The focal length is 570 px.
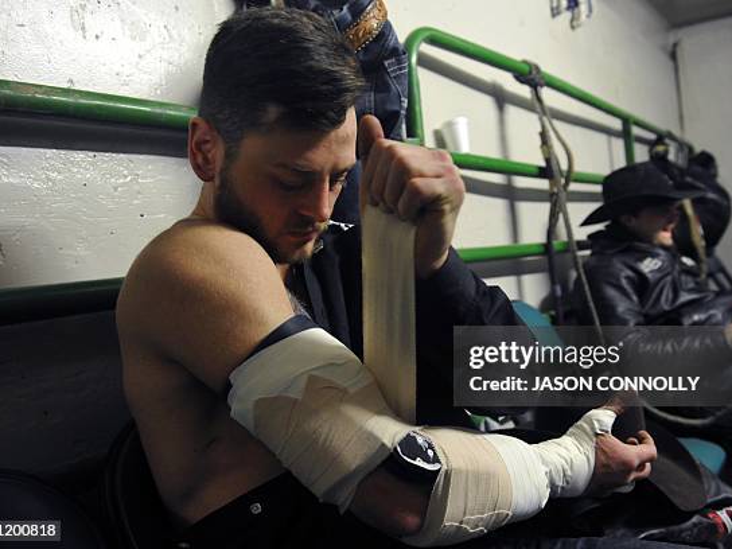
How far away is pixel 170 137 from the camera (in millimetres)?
959

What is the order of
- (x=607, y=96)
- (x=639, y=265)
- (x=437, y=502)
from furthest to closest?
(x=607, y=96) > (x=639, y=265) > (x=437, y=502)

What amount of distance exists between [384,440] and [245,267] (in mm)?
234

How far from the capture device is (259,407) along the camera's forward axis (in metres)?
0.55

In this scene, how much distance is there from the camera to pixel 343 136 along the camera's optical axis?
70 centimetres

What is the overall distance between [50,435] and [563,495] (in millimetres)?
684

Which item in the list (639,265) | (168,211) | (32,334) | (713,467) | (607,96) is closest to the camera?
(32,334)

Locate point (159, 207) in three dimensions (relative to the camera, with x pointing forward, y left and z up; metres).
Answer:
(0.94, 0.34, 0.11)

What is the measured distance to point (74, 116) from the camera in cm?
78

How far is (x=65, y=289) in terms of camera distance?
0.75m

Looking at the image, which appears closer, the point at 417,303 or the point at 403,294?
the point at 403,294

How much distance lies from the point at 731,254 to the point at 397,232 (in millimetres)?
4187

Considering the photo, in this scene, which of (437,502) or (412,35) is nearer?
(437,502)

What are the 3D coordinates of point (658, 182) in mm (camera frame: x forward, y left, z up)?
(1867, -963, 303)

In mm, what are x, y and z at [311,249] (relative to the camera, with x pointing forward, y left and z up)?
(776, 73, 34)

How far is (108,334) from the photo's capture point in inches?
34.3

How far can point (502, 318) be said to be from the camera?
0.90 metres

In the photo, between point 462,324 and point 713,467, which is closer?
point 462,324

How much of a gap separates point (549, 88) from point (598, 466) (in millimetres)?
1730

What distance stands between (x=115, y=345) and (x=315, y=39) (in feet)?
1.77

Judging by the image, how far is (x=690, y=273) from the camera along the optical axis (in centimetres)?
198

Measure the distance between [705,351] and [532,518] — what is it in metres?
1.04

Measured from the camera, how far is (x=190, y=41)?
3.32 ft
